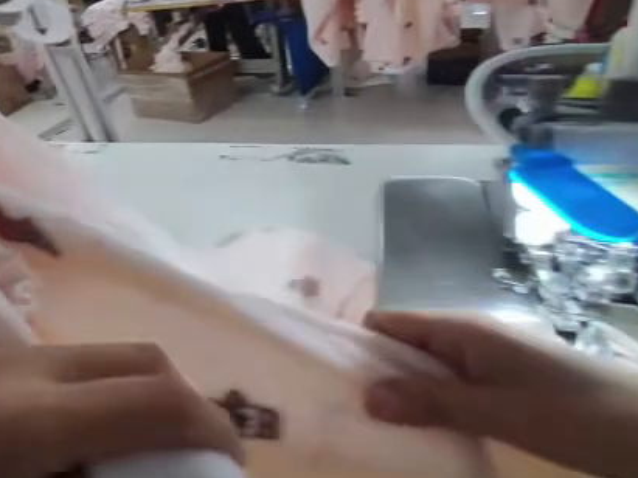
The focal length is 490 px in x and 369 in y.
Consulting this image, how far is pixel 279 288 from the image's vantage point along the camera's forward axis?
498mm

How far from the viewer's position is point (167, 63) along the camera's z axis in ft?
7.514

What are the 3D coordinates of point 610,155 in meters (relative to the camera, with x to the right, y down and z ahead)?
(0.144, -0.061, 0.300)

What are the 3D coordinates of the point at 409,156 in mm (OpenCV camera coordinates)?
(125, -154, 736)

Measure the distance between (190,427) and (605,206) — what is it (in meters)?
0.228

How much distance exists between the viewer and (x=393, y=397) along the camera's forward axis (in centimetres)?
24.5

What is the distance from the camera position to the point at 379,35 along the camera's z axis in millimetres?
1653

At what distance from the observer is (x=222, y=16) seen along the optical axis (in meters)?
2.680

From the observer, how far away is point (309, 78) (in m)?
2.469

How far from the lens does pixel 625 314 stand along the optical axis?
37.0 centimetres

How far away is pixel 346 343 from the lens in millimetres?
247

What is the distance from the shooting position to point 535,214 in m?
0.322

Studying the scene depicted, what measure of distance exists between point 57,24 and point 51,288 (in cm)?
23.3

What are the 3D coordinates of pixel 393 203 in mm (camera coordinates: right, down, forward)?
(60, -41, 453)
